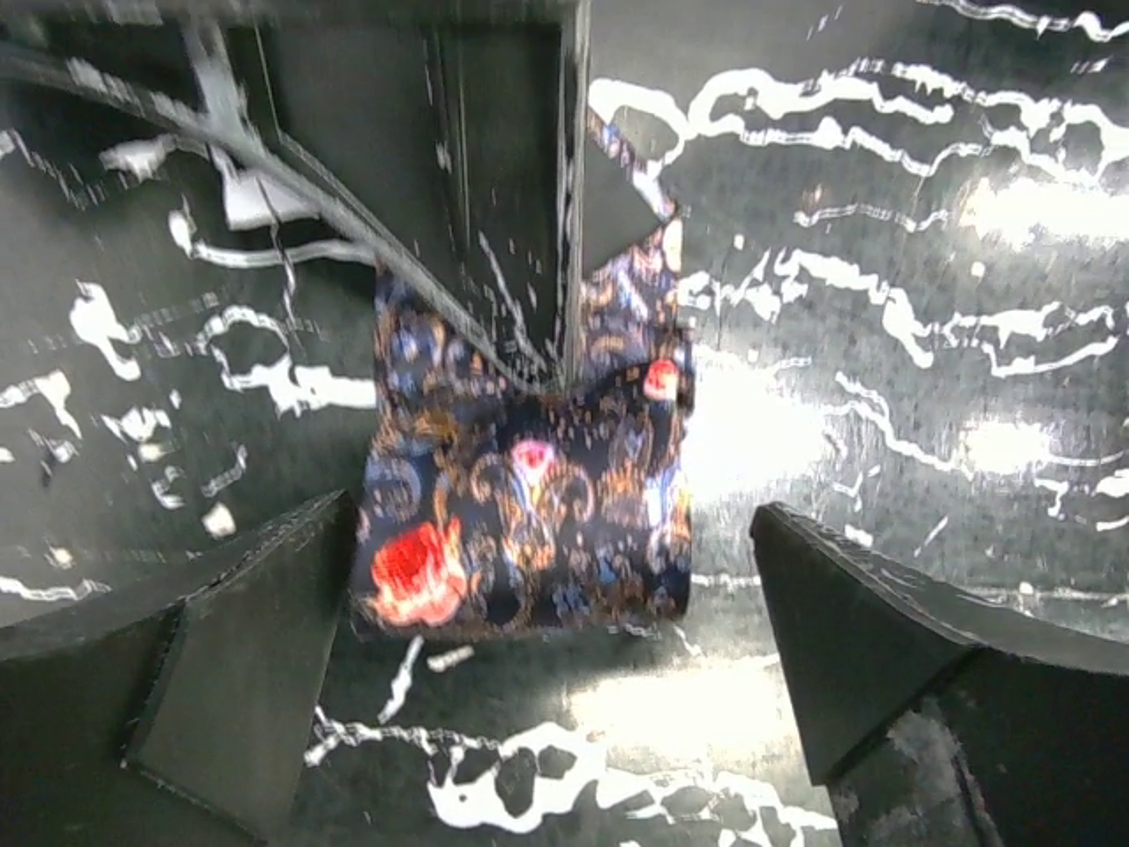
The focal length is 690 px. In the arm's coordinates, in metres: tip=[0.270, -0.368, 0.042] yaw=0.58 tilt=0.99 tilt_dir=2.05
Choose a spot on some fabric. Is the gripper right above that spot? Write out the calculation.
Fabric: at (523, 512)
Where the gripper would land: (558, 519)
Error right in the image ≈ -0.010 m
Error up in the image ≈ 0.002 m
Image right, in the arm's axes = (cos(yaw), sin(yaw)) = (cos(0.58), sin(0.58)) = (0.836, 0.548)
Image up, in the arm's axes = (-sin(yaw), cos(yaw)) = (-0.548, 0.836)
Move = error right × image right + error up × image up = -0.010 × (0.836, 0.548) + 0.002 × (-0.548, 0.836) = (-0.009, -0.004) m
New position = tip + move = (0.270, -0.368) + (-0.009, -0.004) = (0.261, -0.372) m
Length of the move = √((-0.009)² + (-0.004)²) = 0.010 m
Lined up (within 0.02 m)? 0.010 < 0.02, so yes
